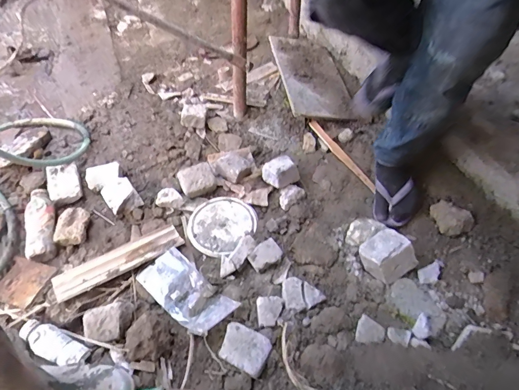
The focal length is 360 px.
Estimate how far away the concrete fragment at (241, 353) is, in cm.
72.0
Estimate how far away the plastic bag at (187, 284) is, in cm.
78.9
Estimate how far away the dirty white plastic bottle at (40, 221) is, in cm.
89.7
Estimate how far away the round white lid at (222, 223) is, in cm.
92.5
